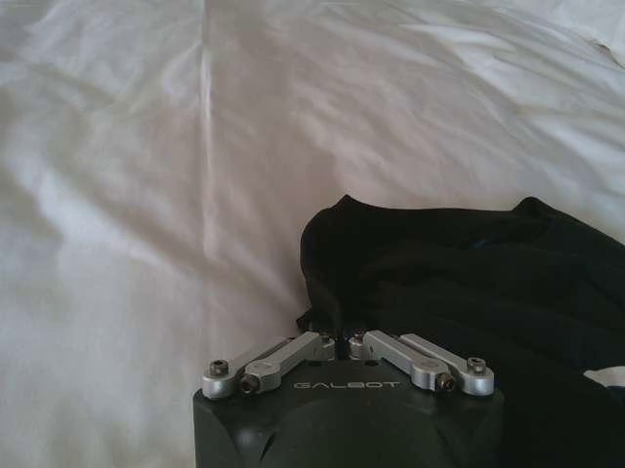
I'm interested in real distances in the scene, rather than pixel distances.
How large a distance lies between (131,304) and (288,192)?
0.438 feet

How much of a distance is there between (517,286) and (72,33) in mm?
564

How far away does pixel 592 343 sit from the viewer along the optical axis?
21.9cm

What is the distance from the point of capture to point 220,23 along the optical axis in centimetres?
51.7

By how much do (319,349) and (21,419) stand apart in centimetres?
13.0

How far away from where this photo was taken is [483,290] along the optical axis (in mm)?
245

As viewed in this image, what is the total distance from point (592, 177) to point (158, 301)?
1.352 feet

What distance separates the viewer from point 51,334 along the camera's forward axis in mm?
190

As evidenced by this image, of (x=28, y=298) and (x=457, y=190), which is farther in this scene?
(x=457, y=190)

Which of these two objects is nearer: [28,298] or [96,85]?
[28,298]

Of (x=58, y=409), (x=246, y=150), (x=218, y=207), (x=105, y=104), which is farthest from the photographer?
(x=105, y=104)

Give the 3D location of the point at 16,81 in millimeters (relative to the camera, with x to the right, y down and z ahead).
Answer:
(-291, -155, 373)

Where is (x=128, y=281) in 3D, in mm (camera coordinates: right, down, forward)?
(-102, 23, 212)

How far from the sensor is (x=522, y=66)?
54.3 centimetres

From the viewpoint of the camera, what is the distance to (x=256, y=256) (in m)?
0.234

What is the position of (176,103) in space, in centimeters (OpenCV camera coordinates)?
(-12.9, -12.8, 36.0)

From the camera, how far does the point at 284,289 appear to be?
0.743ft

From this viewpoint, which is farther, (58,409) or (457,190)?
(457,190)

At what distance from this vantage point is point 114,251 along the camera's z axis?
225 millimetres

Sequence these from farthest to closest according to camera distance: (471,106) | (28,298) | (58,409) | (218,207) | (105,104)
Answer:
(471,106) > (105,104) > (218,207) > (28,298) > (58,409)

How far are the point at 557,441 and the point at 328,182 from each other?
217 mm

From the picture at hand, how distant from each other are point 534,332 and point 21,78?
0.494 meters

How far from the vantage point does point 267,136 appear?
0.338 m
